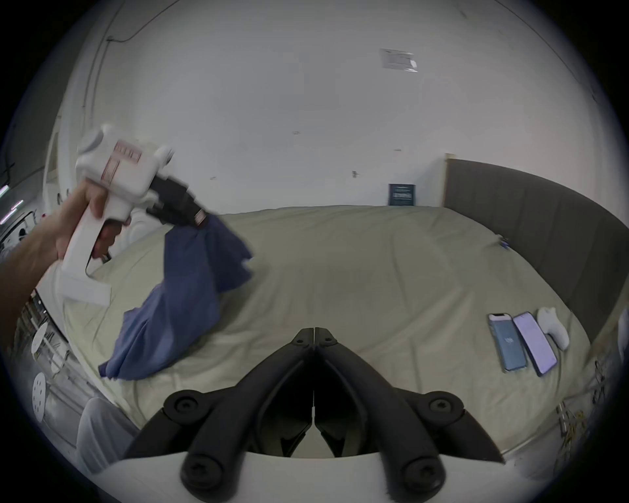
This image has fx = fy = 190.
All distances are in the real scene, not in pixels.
(1) Distance, pixel column 243, row 329 to pixel column 321, row 180?
Solution: 99.7 cm.
(2) Give me the range from the camera to pixel column 384, row 122.
Solution: 88.0 cm.
(3) Give the depth of pixel column 391, row 184 relative to the camera.
Solution: 105.6 cm.
(4) Does pixel column 243, row 329 or pixel column 377, row 204 sit farther from the camera?
Solution: Pixel column 377, row 204.
(5) I'm trying to figure out if pixel column 258, row 302 or pixel column 353, row 196 is closer to the camera. Which?
Solution: Pixel column 258, row 302.
(6) What distance is there between pixel column 353, row 196 and pixel column 258, row 302?
Solution: 94.4 cm.
